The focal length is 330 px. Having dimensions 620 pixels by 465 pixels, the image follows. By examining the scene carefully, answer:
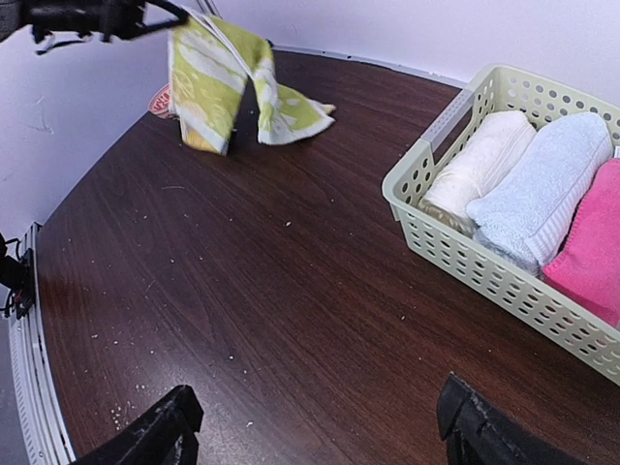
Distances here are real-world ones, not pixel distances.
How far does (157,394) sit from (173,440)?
271 mm

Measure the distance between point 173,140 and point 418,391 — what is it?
556mm

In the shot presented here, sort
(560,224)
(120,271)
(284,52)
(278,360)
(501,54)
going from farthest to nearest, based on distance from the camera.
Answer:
1. (284,52)
2. (120,271)
3. (501,54)
4. (278,360)
5. (560,224)

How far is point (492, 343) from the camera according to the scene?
0.222m

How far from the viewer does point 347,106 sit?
17.06 inches

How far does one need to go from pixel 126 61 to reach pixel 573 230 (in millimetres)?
907

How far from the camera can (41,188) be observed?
632 millimetres

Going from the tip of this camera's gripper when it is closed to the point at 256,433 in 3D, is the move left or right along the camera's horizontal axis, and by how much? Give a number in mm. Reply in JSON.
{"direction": "left", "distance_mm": 52}

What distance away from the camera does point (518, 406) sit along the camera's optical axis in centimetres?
18.8

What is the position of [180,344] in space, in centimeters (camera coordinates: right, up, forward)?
(-14.2, -12.1, 31.5)

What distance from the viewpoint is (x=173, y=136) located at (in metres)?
0.564

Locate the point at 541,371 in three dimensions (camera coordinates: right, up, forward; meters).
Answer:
(0.173, -0.108, 0.194)

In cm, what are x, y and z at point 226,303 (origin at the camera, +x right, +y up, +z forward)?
(-9.1, -7.5, 32.4)

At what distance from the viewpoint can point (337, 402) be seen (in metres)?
0.238

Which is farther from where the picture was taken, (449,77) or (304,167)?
(449,77)

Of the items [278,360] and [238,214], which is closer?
[278,360]

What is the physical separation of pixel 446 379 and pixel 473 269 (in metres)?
0.086

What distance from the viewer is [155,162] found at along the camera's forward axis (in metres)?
0.534

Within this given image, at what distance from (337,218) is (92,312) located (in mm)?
371

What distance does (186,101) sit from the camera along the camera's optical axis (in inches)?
15.85

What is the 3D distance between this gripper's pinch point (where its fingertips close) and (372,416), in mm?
164

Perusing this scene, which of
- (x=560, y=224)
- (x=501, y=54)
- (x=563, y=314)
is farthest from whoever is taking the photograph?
(x=501, y=54)

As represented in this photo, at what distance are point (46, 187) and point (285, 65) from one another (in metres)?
0.668

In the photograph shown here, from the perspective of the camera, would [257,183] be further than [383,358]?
Yes

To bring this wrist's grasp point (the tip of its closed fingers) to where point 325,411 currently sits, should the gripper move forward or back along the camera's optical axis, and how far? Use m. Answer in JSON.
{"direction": "forward", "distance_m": 0.145}

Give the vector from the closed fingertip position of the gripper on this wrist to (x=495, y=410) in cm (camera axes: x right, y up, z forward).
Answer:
(4.6, 0.7, -2.4)

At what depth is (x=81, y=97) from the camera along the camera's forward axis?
0.613 m
